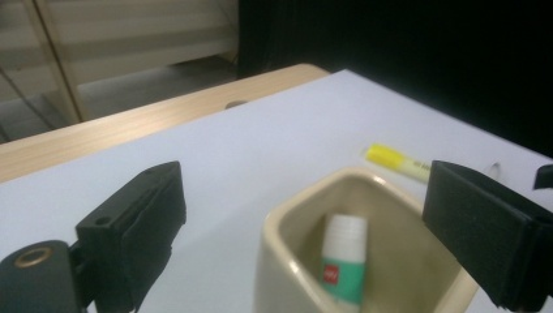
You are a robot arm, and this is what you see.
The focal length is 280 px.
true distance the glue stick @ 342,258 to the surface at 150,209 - 11.8 cm.
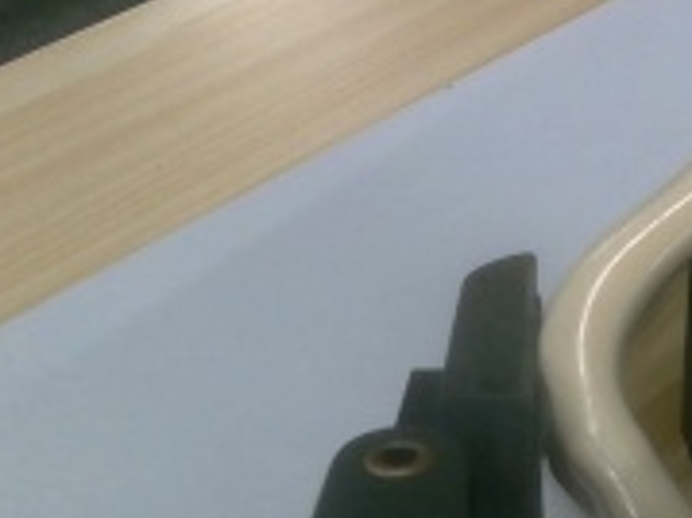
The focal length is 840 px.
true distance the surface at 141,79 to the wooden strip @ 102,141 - 2.6 cm.
